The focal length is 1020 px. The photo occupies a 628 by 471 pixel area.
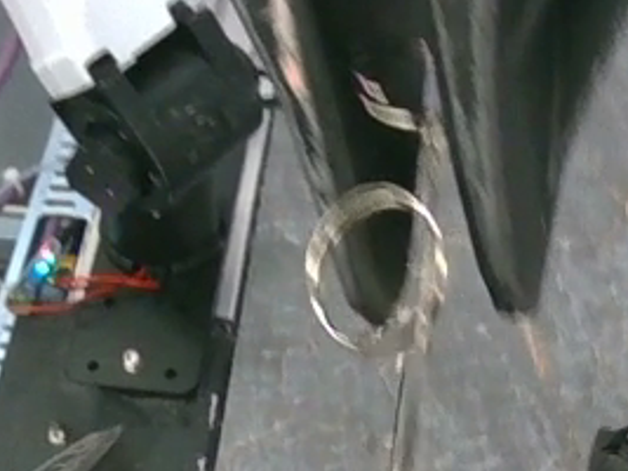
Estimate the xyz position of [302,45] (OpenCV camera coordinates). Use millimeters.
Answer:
(-1, -28, 159)

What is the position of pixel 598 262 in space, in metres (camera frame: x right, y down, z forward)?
(0.164, 0.016, 0.579)

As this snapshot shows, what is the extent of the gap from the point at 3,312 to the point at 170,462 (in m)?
0.13

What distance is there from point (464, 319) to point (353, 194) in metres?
0.40

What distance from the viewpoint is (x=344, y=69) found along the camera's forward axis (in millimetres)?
165

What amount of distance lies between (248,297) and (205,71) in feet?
0.46

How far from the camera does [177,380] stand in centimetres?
52.1

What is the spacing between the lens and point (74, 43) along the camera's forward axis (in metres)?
0.44

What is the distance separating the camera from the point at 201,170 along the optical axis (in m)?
0.48

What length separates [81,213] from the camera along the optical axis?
59.3 cm

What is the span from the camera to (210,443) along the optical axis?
509 millimetres

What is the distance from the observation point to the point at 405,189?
0.17 m

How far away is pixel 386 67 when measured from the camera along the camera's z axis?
0.588 ft

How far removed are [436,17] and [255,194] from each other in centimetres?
46.0

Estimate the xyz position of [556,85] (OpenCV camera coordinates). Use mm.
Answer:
(41, -25, 171)

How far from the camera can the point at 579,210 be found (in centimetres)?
60.2

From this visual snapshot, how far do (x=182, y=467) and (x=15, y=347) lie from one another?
0.370ft
